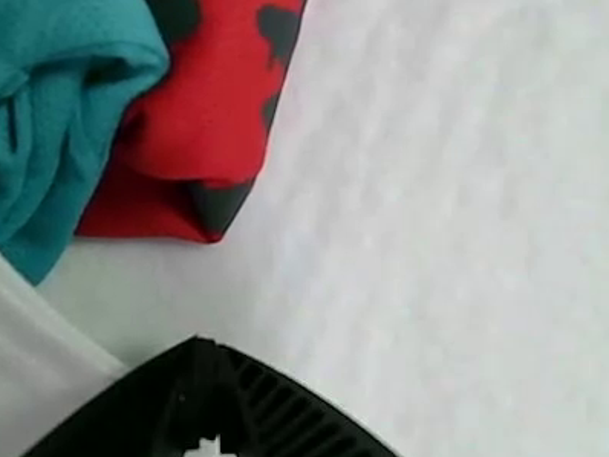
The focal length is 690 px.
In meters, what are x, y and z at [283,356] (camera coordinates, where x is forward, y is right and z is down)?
(0.148, -0.004, 0.027)

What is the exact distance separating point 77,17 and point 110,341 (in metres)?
0.07

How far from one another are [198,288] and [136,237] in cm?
1.6

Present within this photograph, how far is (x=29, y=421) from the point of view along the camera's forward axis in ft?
0.41

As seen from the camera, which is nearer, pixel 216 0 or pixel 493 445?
pixel 216 0

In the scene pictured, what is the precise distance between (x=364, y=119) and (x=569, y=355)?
0.08 meters

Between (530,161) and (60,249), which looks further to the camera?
(530,161)

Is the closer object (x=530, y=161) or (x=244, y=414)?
(x=244, y=414)

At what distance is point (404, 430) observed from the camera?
0.537ft

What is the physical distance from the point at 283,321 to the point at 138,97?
60 millimetres

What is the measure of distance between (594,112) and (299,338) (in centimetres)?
10.2

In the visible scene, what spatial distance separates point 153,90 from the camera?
11.3 centimetres

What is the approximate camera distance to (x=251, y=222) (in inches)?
5.75

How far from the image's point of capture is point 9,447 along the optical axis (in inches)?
4.91

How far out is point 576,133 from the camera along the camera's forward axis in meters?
0.19

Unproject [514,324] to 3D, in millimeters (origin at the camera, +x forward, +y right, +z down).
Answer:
(177, 52, 24)

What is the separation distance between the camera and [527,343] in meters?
0.18

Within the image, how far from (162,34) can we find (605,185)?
13.0cm

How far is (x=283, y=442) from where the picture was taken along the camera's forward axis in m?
0.10

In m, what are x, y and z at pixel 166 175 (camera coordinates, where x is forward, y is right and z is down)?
(0.120, -0.024, -0.009)

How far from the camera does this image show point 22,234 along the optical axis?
12.2 centimetres
